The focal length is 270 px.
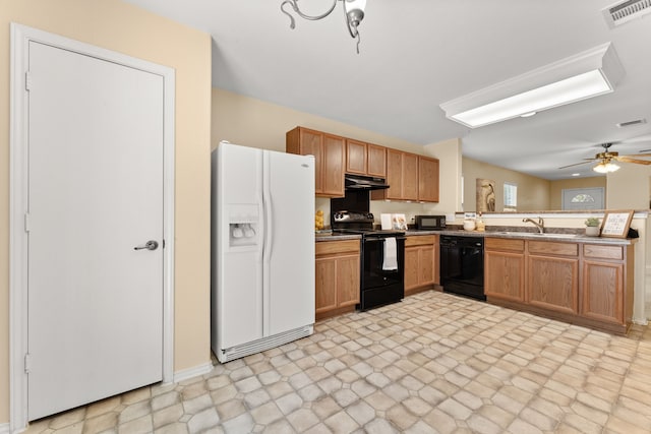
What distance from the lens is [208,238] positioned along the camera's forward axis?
2004mm

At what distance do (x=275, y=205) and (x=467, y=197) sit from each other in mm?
5312

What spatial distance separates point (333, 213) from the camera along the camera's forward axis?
378cm

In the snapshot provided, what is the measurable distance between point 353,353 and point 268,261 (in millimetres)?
1050

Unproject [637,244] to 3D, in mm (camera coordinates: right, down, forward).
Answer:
(3308, 291, 2822)

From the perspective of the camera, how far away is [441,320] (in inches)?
114

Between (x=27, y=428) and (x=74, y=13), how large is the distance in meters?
2.36

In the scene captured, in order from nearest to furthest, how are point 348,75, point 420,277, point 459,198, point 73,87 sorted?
point 73,87, point 348,75, point 420,277, point 459,198

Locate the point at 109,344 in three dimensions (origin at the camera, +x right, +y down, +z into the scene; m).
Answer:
(-1.34, 0.79, 1.65)

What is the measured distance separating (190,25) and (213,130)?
1084 millimetres

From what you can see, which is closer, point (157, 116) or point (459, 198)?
point (157, 116)

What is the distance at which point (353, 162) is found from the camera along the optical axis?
12.0 ft

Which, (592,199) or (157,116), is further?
(592,199)

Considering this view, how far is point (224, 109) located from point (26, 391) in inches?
105

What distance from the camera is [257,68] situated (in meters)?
2.52

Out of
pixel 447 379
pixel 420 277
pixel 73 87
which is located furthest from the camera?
pixel 420 277

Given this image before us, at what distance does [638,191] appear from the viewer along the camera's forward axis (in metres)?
5.97

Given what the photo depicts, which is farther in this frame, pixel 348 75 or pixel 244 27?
pixel 348 75

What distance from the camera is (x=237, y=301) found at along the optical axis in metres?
2.14

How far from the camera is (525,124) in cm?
398

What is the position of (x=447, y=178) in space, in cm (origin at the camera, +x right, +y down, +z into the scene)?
(217, -69, 475)

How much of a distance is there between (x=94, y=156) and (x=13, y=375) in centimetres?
125

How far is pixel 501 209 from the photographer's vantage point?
287 inches
